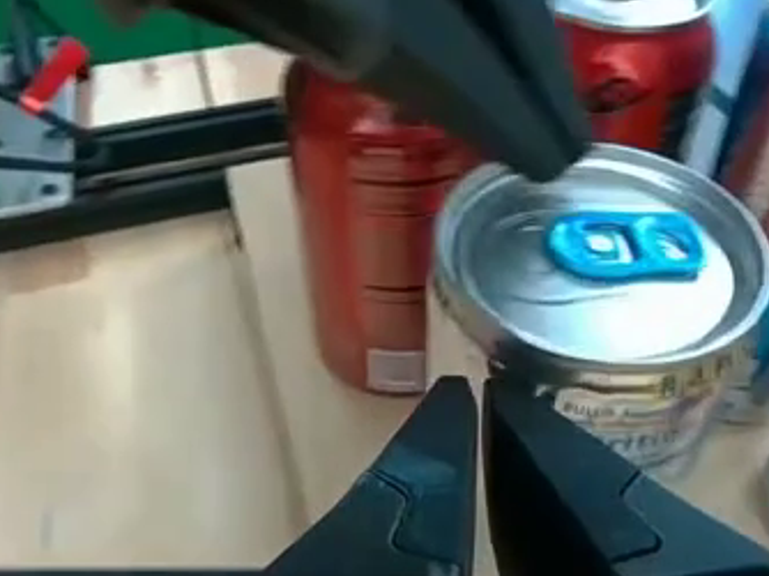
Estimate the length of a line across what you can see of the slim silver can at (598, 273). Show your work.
Actual size ≈ 5.2 cm
Edges: (461, 182), (737, 366)
Apparent size = √((737 - 461)² + (366 - 182)²) = 332 px
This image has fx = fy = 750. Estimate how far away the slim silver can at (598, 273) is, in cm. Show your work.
Depth = focal length × actual size / apparent size = 750 × 5.2 / 332 = 11.7 cm
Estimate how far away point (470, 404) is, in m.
0.096
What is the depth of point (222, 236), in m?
0.391
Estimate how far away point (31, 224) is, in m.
0.376
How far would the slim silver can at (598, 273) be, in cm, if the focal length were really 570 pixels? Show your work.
Depth = focal length × actual size / apparent size = 570 × 5.2 / 332 = 8.9 cm
